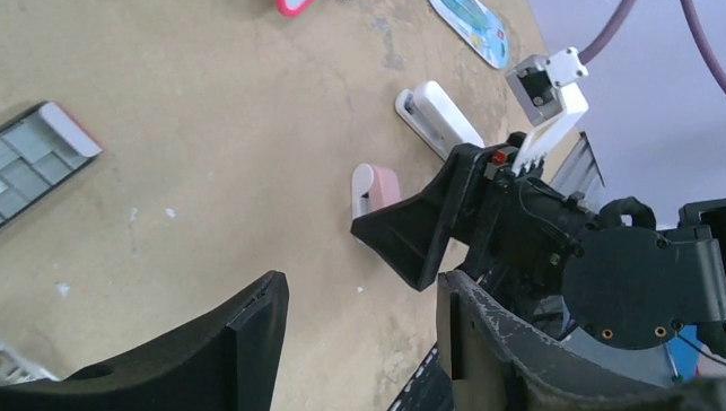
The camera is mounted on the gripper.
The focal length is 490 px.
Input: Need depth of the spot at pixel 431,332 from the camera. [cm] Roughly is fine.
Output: Maybe 46 centimetres.
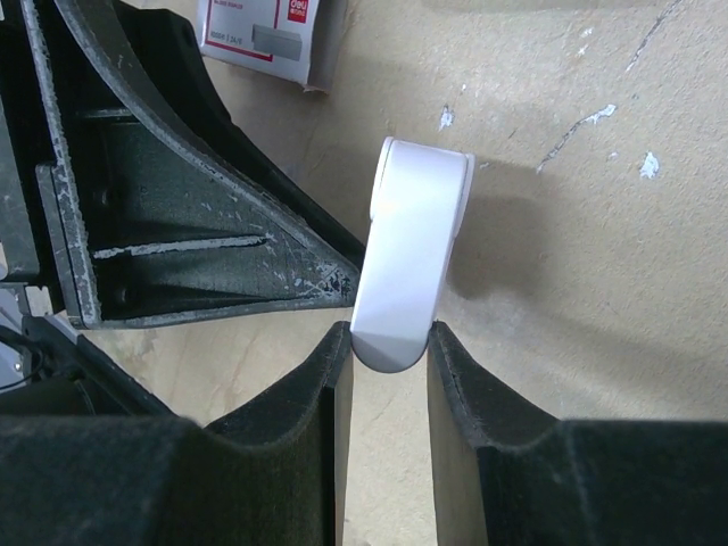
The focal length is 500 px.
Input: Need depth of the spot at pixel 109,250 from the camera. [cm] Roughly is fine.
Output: Maybe 15 centimetres.
